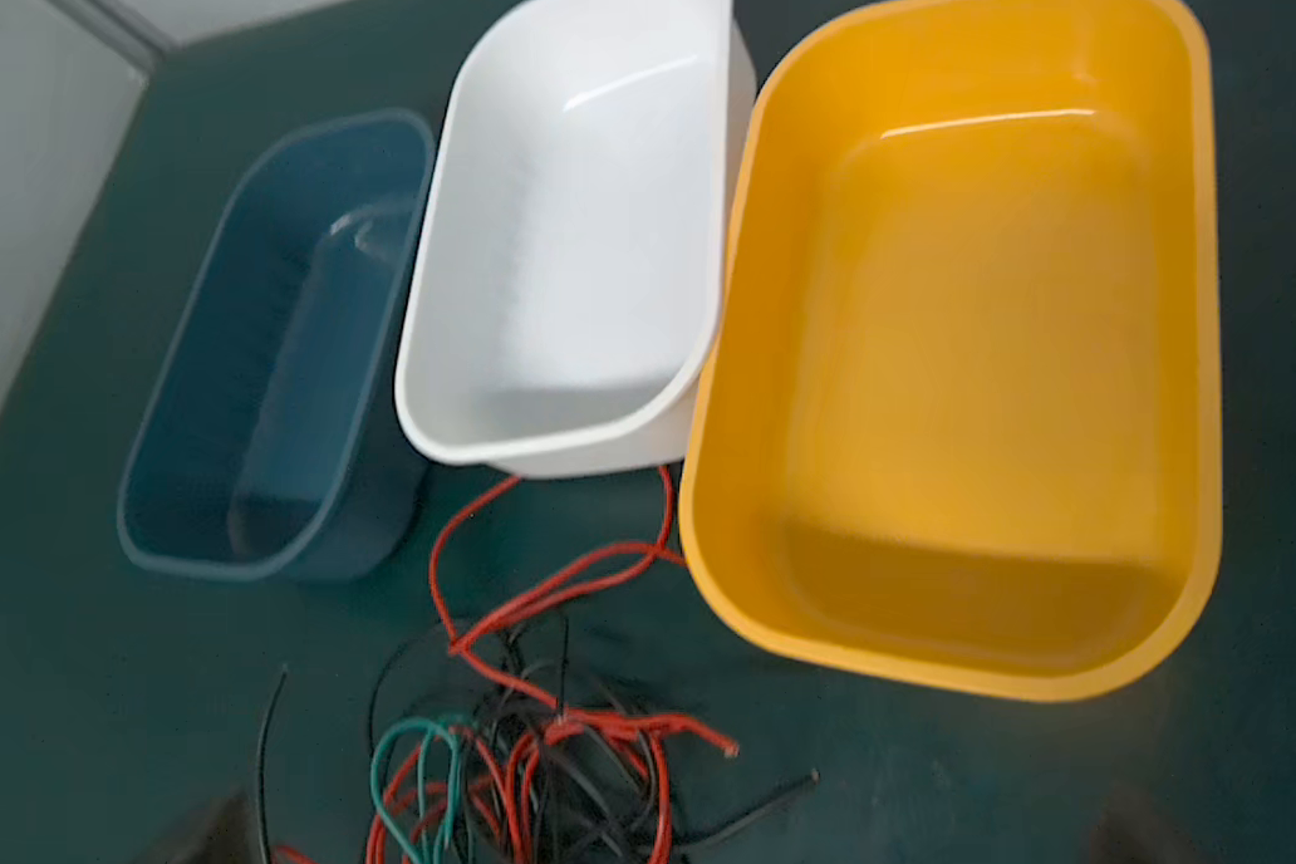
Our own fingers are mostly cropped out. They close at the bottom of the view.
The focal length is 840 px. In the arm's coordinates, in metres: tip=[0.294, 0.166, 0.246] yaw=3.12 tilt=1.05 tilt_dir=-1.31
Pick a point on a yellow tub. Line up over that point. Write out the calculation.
Yellow tub: pixel (951, 505)
Going straight down, the gripper lands at: (972, 852)
Offset right in the image ≈ 0.013 m, after correcting for the viewing angle (in raw pixels, the point is left of the landing spot)
Offset up in the image ≈ 0.109 m
Image right, in the arm's axes = (cos(yaw), sin(yaw)) = (cos(3.12), sin(3.12)) = (-1.000, 0.022)
Image up, in the arm's axes = (-sin(yaw), cos(yaw)) = (-0.022, -1.000)
Move = offset right × image right + offset up × image up = 0.013 × (-1.000, 0.022) + 0.109 × (-0.022, -1.000) = (-0.015, -0.109) m
New position = tip + move = (0.294, 0.166) + (-0.015, -0.109) = (0.279, 0.057) m
Length of the move = √((-0.015)² + (-0.109)²) = 0.110 m
Already lined up (within 0.02 m)? 0.110 ≥ 0.02, so no
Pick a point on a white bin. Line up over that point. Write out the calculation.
White bin: pixel (567, 280)
Going straight down, the gripper lands at: (972, 852)
Offset right in the image ≈ -0.160 m
Offset up in the image ≈ 0.253 m
Image right, in the arm's axes = (cos(yaw), sin(yaw)) = (cos(3.12), sin(3.12)) = (-1.000, 0.022)
Image up, in the arm's axes = (-sin(yaw), cos(yaw)) = (-0.022, -1.000)
Move = offset right × image right + offset up × image up = -0.160 × (-1.000, 0.022) + 0.253 × (-0.022, -1.000) = (0.154, -0.257) m
New position = tip + move = (0.294, 0.166) + (0.154, -0.257) = (0.448, -0.091) m
Length of the move = √(0.154² + (-0.257)²) = 0.300 m
Already lined up (within 0.02 m)? 0.300 ≥ 0.02, so no
